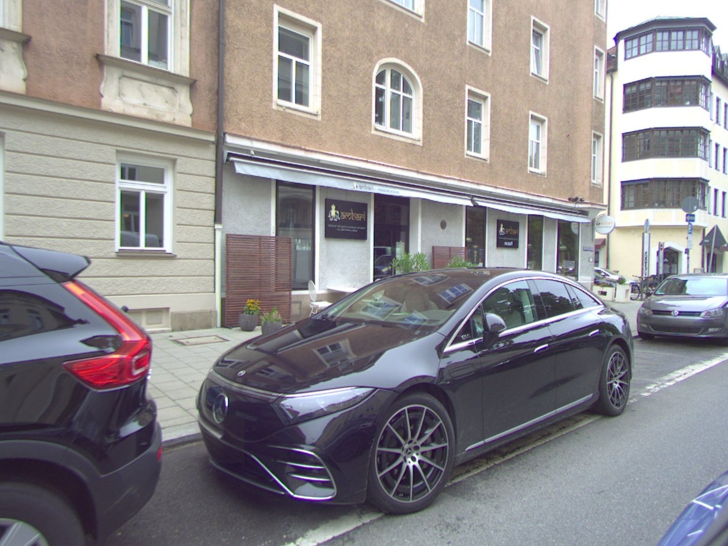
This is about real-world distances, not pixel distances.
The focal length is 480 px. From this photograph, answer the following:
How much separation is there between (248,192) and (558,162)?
13.8 meters

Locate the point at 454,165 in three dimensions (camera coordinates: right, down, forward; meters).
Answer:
(2.72, -3.17, 14.71)

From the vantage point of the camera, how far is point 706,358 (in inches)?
333

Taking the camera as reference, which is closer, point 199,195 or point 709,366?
point 709,366

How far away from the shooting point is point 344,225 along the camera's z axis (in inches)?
461

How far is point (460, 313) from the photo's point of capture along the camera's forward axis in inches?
239

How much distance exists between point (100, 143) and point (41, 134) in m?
0.90

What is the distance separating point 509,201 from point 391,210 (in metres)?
4.05

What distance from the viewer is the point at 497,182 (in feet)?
53.5

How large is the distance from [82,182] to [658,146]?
1671 inches

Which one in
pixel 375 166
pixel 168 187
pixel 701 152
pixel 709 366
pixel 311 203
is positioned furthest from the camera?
pixel 701 152

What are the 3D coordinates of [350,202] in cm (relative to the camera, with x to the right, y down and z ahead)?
(-36, -171, 1193)

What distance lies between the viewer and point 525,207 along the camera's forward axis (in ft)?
55.5

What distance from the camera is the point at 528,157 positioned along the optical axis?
689 inches

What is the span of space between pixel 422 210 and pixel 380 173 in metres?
1.94

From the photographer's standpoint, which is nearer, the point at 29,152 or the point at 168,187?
the point at 29,152

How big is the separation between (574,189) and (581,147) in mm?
1690

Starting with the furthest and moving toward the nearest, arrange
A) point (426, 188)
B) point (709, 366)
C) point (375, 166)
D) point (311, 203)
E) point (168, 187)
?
point (426, 188), point (375, 166), point (311, 203), point (168, 187), point (709, 366)

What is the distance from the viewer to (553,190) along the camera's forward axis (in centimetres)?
1889

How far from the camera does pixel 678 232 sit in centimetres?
3281

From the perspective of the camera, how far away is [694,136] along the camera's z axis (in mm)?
36025

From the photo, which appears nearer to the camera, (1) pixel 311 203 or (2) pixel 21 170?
(2) pixel 21 170

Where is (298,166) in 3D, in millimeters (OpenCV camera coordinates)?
(-1480, -2304, 10556)
